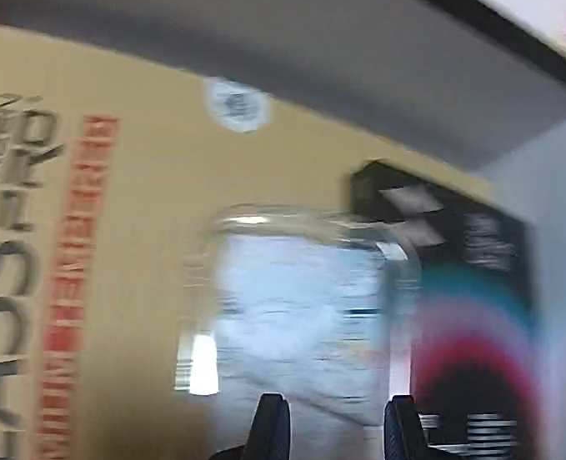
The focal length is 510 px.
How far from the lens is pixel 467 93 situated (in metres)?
0.20

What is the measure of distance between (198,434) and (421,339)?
0.09m

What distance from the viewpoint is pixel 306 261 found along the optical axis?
17.6cm

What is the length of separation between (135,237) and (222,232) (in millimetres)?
29

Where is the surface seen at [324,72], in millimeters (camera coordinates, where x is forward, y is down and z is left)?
(196, -63, -16)

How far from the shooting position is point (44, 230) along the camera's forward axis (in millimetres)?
156

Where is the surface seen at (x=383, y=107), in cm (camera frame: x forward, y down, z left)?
(21.4, -5.3, -4.2)

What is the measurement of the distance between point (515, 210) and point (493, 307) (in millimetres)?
56

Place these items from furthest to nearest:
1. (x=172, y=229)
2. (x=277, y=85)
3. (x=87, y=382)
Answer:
(x=277, y=85) > (x=172, y=229) > (x=87, y=382)

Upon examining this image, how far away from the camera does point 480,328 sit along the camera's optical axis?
0.19 m

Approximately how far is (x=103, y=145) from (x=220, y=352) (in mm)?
83

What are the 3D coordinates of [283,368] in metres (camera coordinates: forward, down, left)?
(0.160, 0.044, 0.000)

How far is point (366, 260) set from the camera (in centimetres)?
18.3

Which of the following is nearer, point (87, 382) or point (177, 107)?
point (87, 382)

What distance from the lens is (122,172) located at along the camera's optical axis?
0.563 feet

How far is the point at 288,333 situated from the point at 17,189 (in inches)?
4.08

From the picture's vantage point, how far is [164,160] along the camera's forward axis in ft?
0.58

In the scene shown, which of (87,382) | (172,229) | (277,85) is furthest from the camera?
(277,85)

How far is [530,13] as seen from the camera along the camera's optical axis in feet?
1.29

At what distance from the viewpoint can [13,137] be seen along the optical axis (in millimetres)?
160

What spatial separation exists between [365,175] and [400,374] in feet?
0.25

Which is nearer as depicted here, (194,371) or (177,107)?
(194,371)
